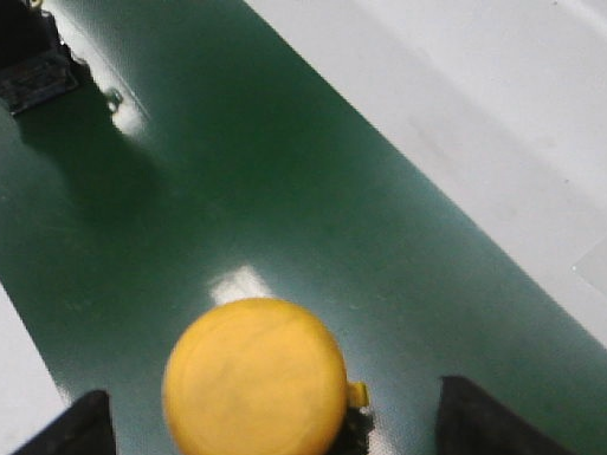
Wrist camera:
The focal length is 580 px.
distance from fingertips to the yellow button ... 1 cm
